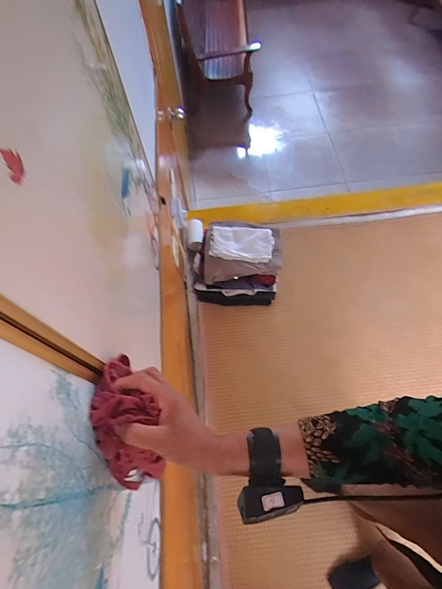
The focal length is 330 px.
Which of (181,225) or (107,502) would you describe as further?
(181,225)

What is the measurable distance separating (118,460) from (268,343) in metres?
1.090

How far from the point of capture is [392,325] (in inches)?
54.86

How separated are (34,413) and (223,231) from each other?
1.167 meters

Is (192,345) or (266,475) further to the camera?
(192,345)

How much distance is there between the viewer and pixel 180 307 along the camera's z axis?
1.398 metres

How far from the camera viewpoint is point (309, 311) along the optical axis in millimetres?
1463

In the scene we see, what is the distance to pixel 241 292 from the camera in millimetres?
1433

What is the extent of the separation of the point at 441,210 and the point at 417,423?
1643 mm

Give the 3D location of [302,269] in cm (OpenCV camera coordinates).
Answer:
(36.4, -11.0, 148.6)

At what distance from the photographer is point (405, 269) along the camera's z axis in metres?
1.456

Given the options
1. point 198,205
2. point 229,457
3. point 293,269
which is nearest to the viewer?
point 229,457

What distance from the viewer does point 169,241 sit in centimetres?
129.0

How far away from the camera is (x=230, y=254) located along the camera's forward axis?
132.9 centimetres

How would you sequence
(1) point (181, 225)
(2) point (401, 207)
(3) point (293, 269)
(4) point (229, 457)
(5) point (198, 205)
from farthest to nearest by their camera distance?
(5) point (198, 205) > (2) point (401, 207) > (3) point (293, 269) > (1) point (181, 225) > (4) point (229, 457)

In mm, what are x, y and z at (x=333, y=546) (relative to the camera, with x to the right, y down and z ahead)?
(368, 825, 1081)

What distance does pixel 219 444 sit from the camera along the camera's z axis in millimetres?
374

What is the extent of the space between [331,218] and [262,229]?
17.09 inches

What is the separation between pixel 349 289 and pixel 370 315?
0.143m

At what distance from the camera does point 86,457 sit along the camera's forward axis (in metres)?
0.359

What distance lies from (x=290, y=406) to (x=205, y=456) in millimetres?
1022

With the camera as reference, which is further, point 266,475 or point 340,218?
point 340,218

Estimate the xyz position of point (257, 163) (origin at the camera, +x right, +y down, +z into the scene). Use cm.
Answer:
(29.4, -107.2, 269.6)
